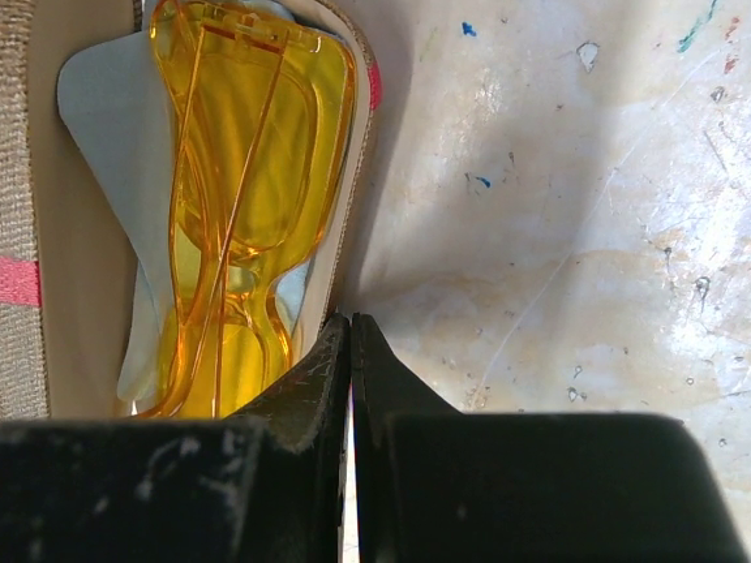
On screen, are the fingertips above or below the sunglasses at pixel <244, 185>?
below
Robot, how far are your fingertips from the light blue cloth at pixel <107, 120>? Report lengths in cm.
approx. 8.2 cm
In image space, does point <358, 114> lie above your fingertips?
yes
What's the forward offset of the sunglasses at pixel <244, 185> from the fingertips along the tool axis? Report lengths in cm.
approx. 1.7 cm
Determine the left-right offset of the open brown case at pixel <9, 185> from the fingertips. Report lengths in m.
0.063 m to the left
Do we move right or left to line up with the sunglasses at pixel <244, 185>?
left
